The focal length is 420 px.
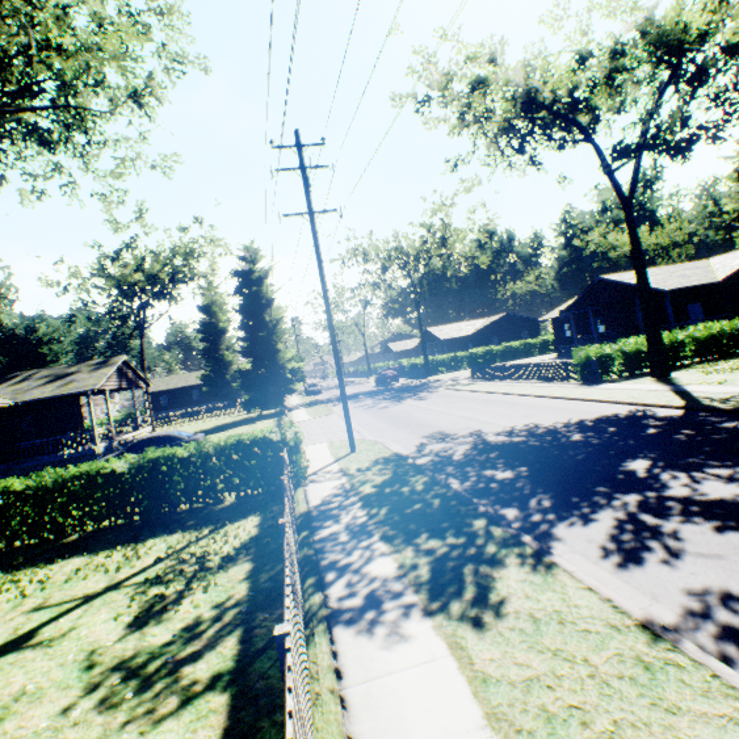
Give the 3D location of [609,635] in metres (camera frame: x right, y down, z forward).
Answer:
(2.38, 2.65, 4.41)

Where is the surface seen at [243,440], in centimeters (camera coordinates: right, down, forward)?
(-355, 198, 1164)

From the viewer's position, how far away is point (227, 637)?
5534 millimetres

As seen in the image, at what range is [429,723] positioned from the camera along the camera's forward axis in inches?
146

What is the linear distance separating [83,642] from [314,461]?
9.15m

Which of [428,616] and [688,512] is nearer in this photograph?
[428,616]

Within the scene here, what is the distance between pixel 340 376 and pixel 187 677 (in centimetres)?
1083

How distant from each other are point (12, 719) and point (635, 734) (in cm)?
621

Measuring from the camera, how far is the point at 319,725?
12.8 ft

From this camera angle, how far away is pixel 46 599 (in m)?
7.51

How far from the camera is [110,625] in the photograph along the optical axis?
6.27 m

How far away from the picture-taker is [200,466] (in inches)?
446

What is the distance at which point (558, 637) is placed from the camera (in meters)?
4.50

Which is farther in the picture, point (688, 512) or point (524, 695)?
point (688, 512)

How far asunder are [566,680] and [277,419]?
99.1ft

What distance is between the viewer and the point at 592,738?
11.1 feet

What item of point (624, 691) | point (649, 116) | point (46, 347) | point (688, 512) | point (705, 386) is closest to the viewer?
point (624, 691)

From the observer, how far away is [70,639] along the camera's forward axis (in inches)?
238

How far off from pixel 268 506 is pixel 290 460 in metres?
1.37

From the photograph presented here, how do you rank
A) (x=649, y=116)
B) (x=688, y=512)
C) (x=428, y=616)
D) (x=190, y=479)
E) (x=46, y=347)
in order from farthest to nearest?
(x=46, y=347)
(x=649, y=116)
(x=190, y=479)
(x=688, y=512)
(x=428, y=616)

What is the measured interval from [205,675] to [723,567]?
249 inches

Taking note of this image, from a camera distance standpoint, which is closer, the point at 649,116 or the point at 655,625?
the point at 655,625

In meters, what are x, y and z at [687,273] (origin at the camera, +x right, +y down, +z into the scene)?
(24.12, -7.34, 33.03)
